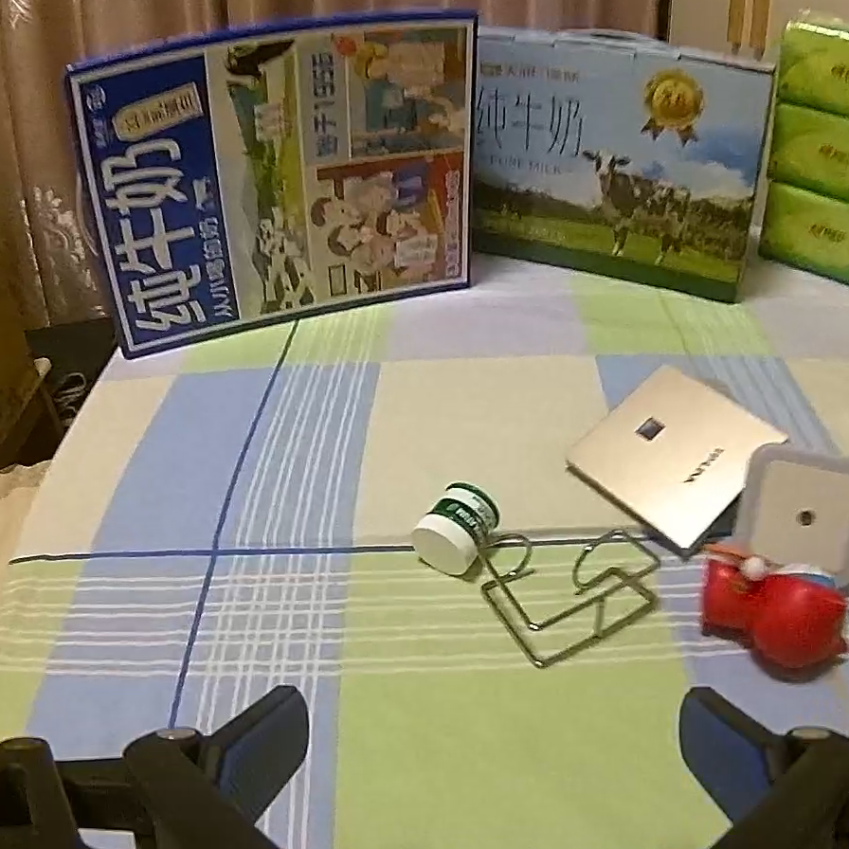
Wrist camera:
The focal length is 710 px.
Q: The flat silver plate at pixel [674, 468] doesn't move. Which way, right or left, does the toppled small green-and-white bottle need to travel in the image to reach it?
a) right
b) left
A: a
Q: Quick one: the toppled small green-and-white bottle wider than 0.7 inches?
a) No
b) Yes
A: b
